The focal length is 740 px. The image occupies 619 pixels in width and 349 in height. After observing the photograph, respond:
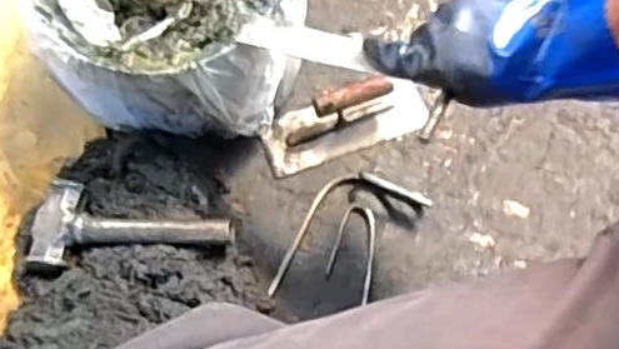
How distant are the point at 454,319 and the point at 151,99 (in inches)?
21.14

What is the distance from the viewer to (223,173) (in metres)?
0.879

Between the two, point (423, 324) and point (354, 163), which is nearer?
point (423, 324)

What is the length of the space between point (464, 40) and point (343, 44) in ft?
0.485

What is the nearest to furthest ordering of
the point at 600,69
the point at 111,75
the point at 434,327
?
1. the point at 434,327
2. the point at 600,69
3. the point at 111,75

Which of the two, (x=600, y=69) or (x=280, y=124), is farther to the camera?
(x=280, y=124)

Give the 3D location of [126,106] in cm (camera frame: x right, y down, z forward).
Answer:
(-19.9, -7.4, 82.7)

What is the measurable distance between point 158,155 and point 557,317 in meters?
0.617

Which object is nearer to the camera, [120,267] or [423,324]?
[423,324]

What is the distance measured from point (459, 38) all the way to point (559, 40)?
0.085 metres

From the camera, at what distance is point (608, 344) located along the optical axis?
0.327 meters

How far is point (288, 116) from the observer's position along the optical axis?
0.905m

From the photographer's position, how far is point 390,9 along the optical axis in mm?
971

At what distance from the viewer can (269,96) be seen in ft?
2.722

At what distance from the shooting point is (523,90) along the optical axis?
0.575m

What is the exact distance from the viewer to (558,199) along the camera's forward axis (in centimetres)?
83.0

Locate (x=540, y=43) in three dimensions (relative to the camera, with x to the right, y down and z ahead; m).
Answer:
(0.178, -0.101, 0.553)

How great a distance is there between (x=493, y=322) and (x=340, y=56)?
40.5 cm

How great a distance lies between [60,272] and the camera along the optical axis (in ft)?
2.744

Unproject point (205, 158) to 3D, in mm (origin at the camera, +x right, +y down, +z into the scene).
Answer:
(-120, -19, 873)

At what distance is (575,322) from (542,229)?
514 millimetres

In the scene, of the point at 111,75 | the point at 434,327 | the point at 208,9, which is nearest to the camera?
the point at 434,327

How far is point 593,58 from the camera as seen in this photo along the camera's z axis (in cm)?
52.2
